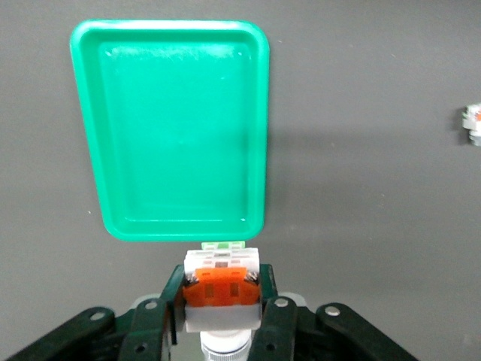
To fit around the tray, the fingers should spread 0.26 meters.
Along the camera's viewing axis, the tray is 0.43 meters out.
